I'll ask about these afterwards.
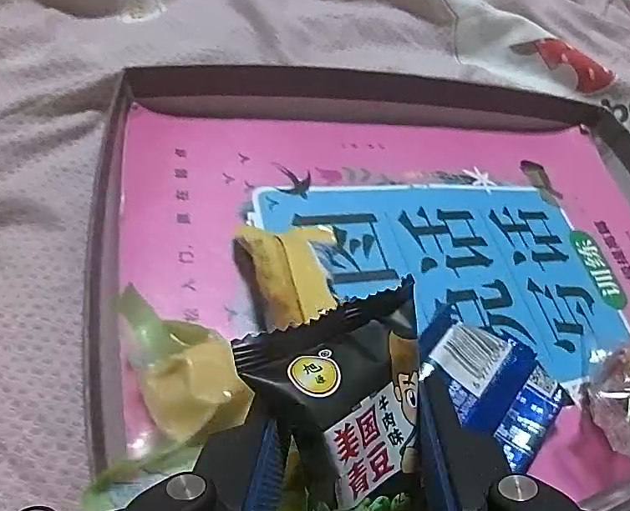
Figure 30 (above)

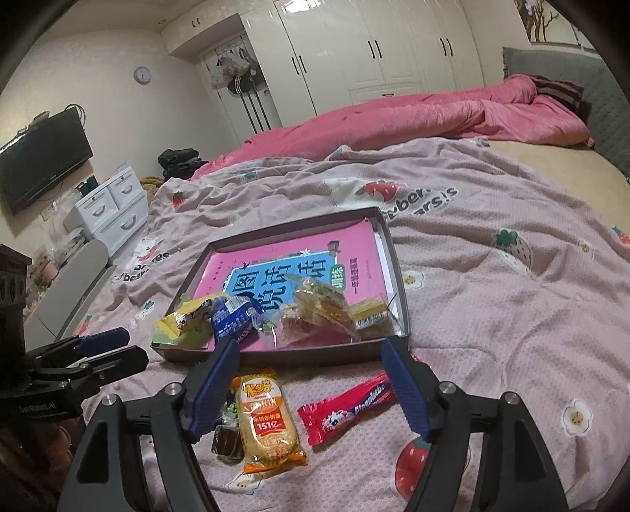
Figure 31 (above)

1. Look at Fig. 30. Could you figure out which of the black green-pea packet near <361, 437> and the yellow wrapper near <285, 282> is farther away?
The yellow wrapper
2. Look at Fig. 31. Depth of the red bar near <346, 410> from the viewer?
16.0cm
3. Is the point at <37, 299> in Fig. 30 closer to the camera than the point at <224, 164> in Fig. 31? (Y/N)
Y
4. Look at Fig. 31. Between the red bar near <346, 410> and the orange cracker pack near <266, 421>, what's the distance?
6.7cm
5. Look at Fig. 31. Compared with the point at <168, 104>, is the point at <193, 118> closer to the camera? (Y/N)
N
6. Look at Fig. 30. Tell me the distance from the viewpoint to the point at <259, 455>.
9.0cm
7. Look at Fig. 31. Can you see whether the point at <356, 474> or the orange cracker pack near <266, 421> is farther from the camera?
The orange cracker pack near <266, 421>
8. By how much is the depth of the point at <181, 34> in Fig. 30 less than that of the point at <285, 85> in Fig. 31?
167.0cm
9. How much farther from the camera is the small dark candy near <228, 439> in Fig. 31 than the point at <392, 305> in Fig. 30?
4.6cm
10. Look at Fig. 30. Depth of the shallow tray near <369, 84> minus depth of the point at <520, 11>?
-14.3cm
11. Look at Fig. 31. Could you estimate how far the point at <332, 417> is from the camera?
16.0cm
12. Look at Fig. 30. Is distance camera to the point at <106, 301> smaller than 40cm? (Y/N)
Y
